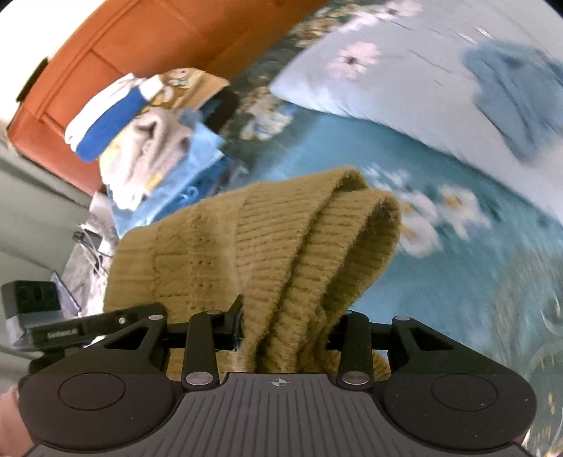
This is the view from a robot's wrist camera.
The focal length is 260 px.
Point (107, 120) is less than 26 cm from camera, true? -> No.
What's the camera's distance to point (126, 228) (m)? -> Approx. 0.500 m.
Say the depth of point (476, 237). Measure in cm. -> Approx. 30.0 cm.
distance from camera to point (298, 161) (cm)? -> Approx. 52.9 cm.
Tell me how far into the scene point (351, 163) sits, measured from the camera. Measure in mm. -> Approx. 460 mm.
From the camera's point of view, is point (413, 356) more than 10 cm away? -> No.
